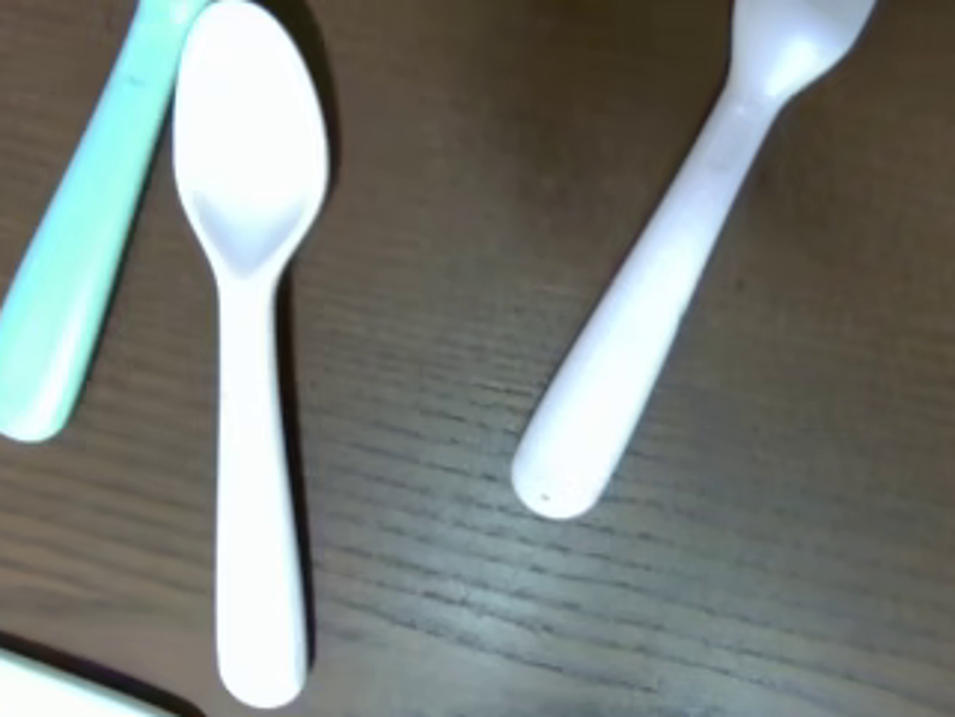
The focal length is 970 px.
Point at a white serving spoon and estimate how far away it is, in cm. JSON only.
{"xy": [248, 123], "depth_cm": 19.8}
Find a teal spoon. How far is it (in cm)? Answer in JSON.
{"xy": [52, 331], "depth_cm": 21.3}
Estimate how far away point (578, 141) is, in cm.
20.7
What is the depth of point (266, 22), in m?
0.19
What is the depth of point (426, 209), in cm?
21.2
